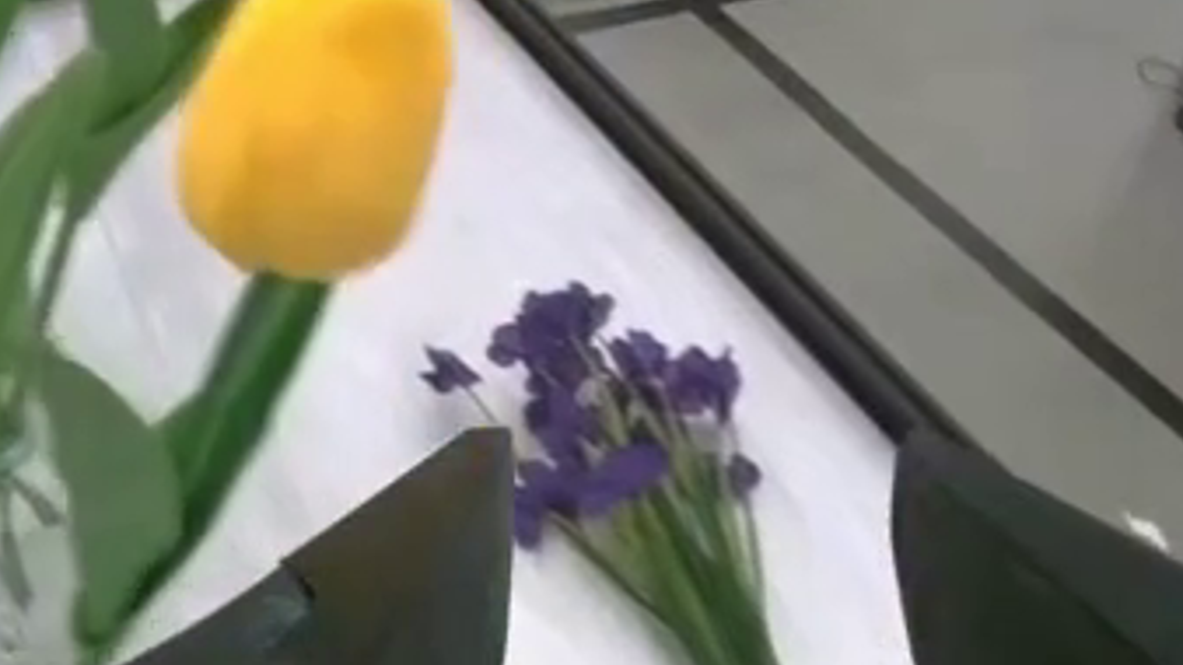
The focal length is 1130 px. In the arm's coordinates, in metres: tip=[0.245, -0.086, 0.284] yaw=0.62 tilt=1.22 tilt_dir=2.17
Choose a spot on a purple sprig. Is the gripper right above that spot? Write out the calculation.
Purple sprig: at (617, 428)
Spot straight below the gripper: below the image
Error right in the image ≈ 0.008 m
Error up in the image ≈ 0.229 m
Image right, in the arm's axes = (cos(yaw), sin(yaw)) = (cos(0.62), sin(0.62)) = (0.814, 0.581)
Image up, in the arm's axes = (-sin(yaw), cos(yaw)) = (-0.581, 0.814)
Move = error right × image right + error up × image up = 0.008 × (0.814, 0.581) + 0.229 × (-0.581, 0.814) = (-0.127, 0.191) m
Goal = tip + move = (0.245, -0.086) + (-0.127, 0.191) = (0.118, 0.105) m
Length of the move = √((-0.127)² + 0.191²) = 0.229 m
Lined up (within 0.02 m)? 0.229 ≥ 0.02, so no
